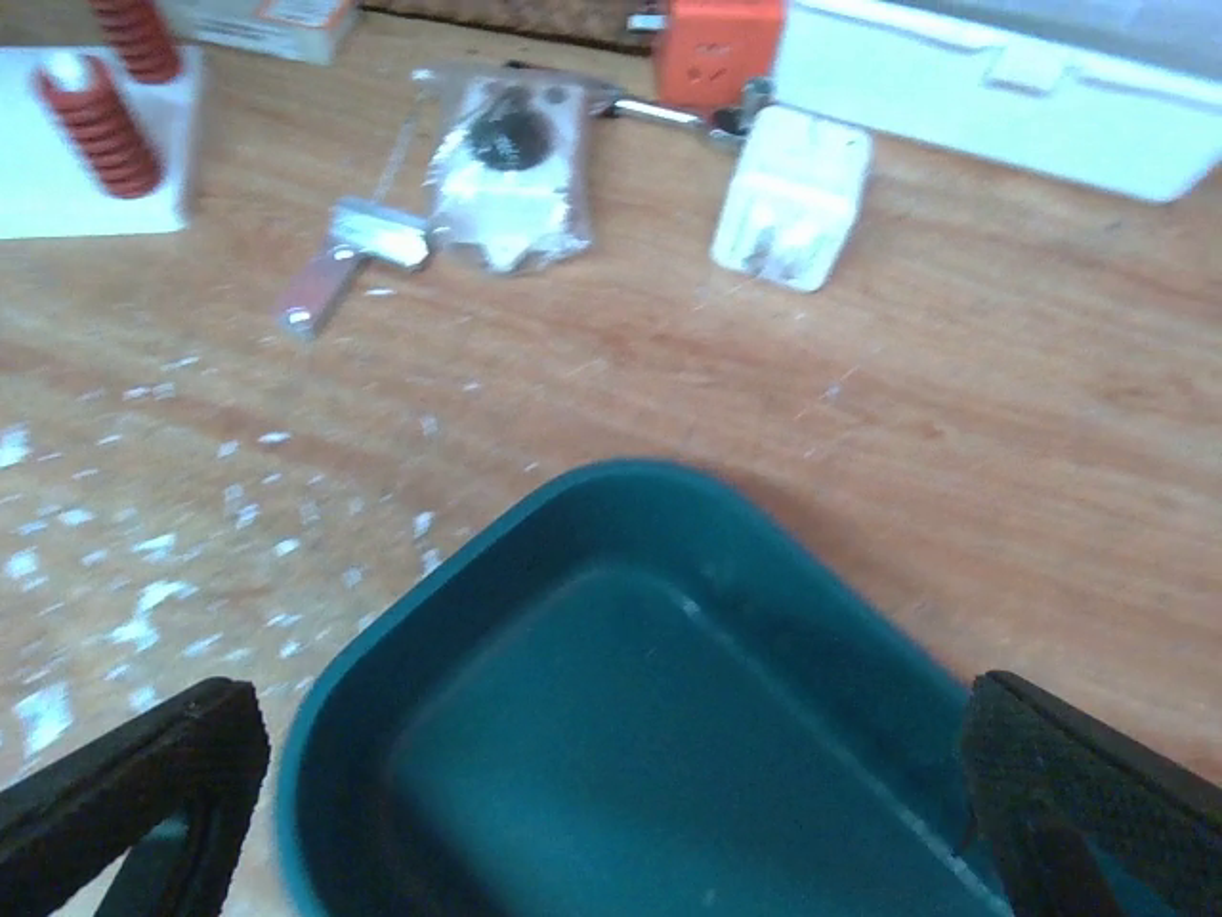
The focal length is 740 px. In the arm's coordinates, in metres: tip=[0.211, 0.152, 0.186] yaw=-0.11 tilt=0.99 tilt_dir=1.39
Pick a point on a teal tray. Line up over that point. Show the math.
Teal tray: at (634, 711)
Where the gripper would land: (566, 813)
Offset right in the image ~ 0.024 m
Offset up in the image ~ 0.033 m
Image right, in the arm's axes = (cos(yaw), sin(yaw)) = (cos(-0.11), sin(-0.11)) = (0.994, -0.110)
Image up, in the arm's axes = (-sin(yaw), cos(yaw)) = (0.110, 0.994)
Move = offset right * image right + offset up * image up = 0.024 * (0.994, -0.110) + 0.033 * (0.110, 0.994) = (0.027, 0.030) m
New position = tip + move = (0.211, 0.152) + (0.027, 0.030) = (0.238, 0.182) m
Distance to move = sqrt(0.027**2 + 0.030**2) = 0.040 m
Already lined up (within 0.02 m)? 0.040 >= 0.02, so no
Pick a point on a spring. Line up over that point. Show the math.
Spring: at (79, 90)
Where the gripper would land: (566, 813)
Offset right in the image ~ -0.206 m
Offset up in the image ~ 0.255 m
Image right, in the arm's axes = (cos(yaw), sin(yaw)) = (cos(-0.11), sin(-0.11)) = (0.994, -0.110)
Image up, in the arm's axes = (-sin(yaw), cos(yaw)) = (0.110, 0.994)
Move = offset right * image right + offset up * image up = -0.206 * (0.994, -0.110) + 0.255 * (0.110, 0.994) = (-0.177, 0.276) m
New position = tip + move = (0.211, 0.152) + (-0.177, 0.276) = (0.034, 0.428) m
Distance to move = sqrt((-0.177)**2 + 0.276**2) = 0.328 m
Already lined up (within 0.02 m)? 0.328 >= 0.02, so no
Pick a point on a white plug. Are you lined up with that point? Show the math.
White plug: at (795, 191)
Where the gripper would land: (566, 813)
Offset right in the image ~ 0.090 m
Offset up in the image ~ 0.239 m
Image right, in the arm's axes = (cos(yaw), sin(yaw)) = (cos(-0.11), sin(-0.11)) = (0.994, -0.110)
Image up, in the arm's axes = (-sin(yaw), cos(yaw)) = (0.110, 0.994)
Move = offset right * image right + offset up * image up = 0.090 * (0.994, -0.110) + 0.239 * (0.110, 0.994) = (0.116, 0.228) m
New position = tip + move = (0.211, 0.152) + (0.116, 0.228) = (0.327, 0.380) m
Distance to move = sqrt(0.116**2 + 0.228**2) = 0.256 m
Lined up (within 0.02 m)? 0.256 >= 0.02, so no
